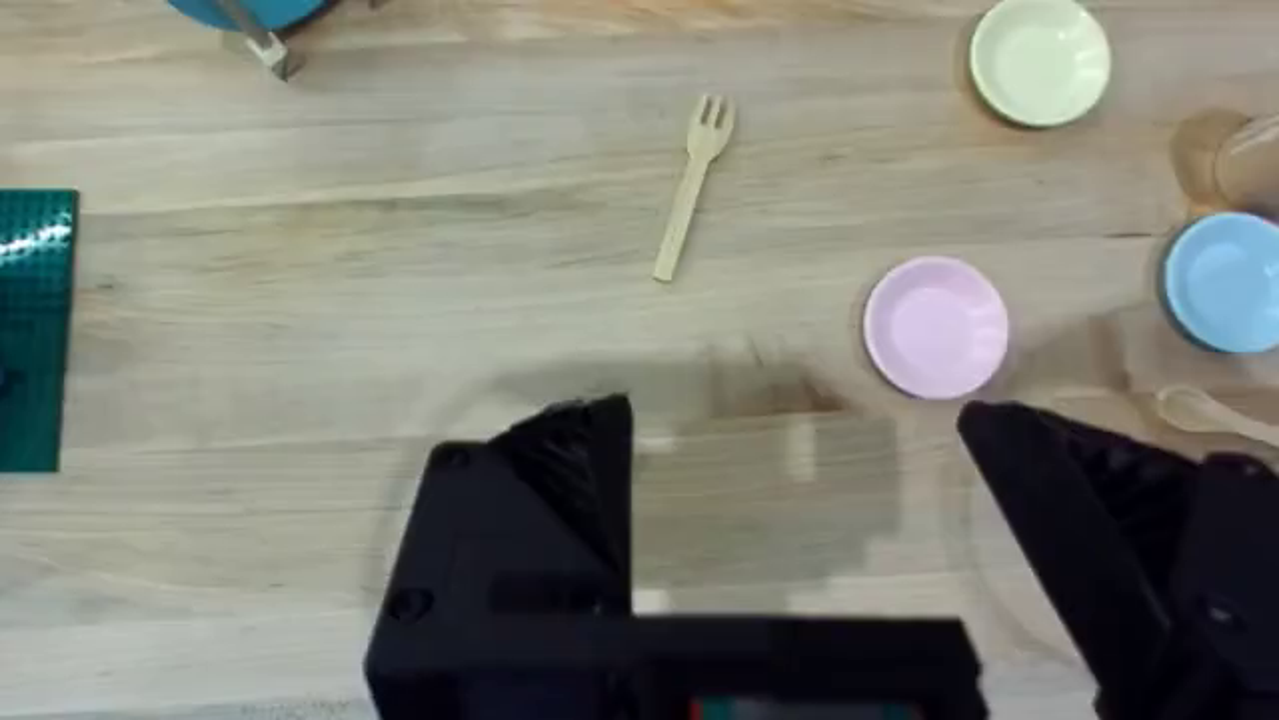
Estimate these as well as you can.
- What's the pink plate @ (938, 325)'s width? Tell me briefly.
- It measures about 8.2 cm.
